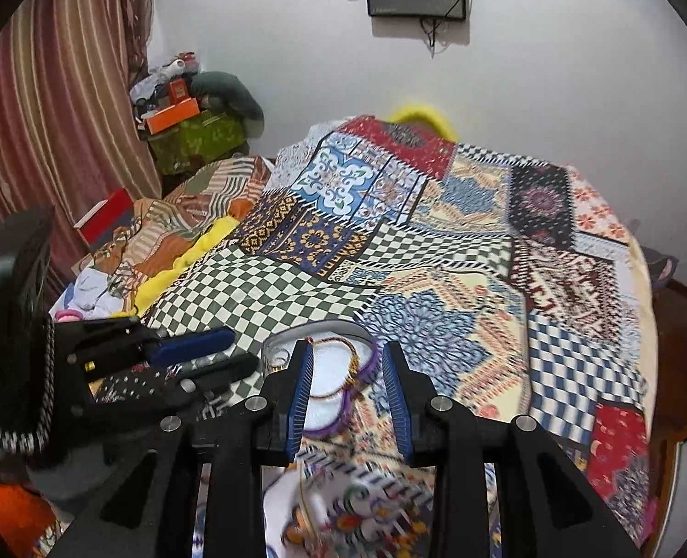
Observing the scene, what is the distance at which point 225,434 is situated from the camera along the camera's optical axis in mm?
64

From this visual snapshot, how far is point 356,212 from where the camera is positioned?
453 millimetres

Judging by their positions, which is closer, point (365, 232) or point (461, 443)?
point (461, 443)

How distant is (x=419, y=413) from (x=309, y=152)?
526 millimetres

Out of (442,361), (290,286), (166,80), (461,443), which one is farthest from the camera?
(166,80)

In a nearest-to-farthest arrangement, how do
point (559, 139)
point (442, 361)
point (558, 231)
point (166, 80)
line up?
point (442, 361)
point (558, 231)
point (559, 139)
point (166, 80)

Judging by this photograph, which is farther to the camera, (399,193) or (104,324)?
(399,193)

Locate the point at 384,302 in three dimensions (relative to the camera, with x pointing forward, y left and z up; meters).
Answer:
(0.288, -0.042, -0.023)

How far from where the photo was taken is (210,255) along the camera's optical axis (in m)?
0.444

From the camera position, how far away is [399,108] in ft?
3.688

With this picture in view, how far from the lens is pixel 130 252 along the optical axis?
2.186 feet

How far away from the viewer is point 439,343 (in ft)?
0.800

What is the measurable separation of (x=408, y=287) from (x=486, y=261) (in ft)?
0.346

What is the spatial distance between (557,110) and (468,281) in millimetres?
1144

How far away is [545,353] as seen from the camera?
0.217m

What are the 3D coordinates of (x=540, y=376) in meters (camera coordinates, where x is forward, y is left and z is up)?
(0.197, -0.176, -0.087)

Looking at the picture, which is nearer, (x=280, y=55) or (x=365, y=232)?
(x=365, y=232)

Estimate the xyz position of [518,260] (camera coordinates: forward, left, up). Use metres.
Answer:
(0.321, -0.229, 0.024)

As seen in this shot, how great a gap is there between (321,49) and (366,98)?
0.340 meters

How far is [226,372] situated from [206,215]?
857 mm

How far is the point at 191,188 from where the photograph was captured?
0.945 metres

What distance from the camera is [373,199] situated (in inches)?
18.12

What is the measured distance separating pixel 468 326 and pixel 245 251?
12.31 inches
